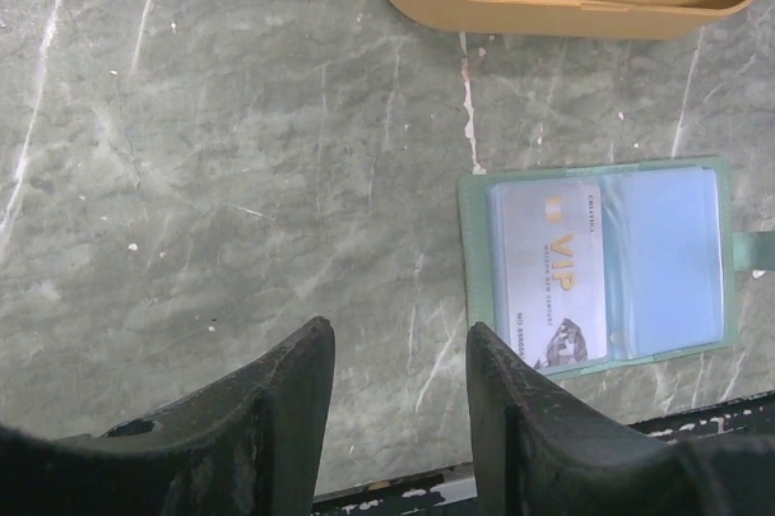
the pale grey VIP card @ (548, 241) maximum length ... 9cm
